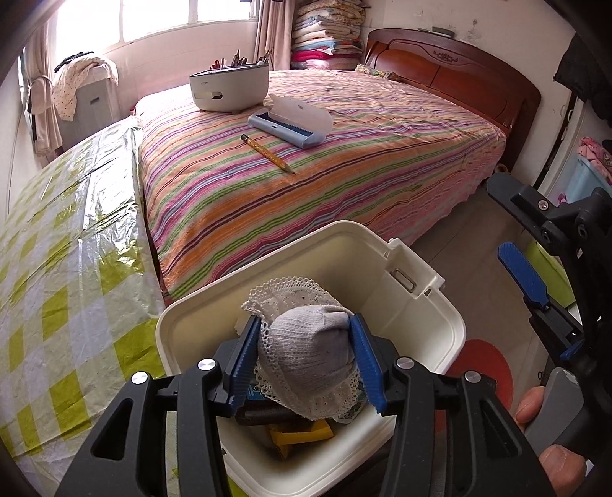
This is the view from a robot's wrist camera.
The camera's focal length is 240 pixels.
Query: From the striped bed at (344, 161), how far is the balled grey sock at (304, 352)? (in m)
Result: around 0.306 metres
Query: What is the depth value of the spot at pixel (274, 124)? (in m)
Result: around 0.343 metres
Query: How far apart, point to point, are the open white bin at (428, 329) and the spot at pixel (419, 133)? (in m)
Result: around 0.495 metres
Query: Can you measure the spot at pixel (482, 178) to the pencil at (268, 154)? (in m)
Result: around 1.303 metres
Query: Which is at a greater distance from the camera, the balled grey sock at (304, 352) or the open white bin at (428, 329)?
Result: the open white bin
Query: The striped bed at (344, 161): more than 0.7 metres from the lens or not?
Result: no
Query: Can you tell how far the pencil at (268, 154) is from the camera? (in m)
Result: around 0.308 metres
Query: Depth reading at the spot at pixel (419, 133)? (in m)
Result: around 0.472 metres
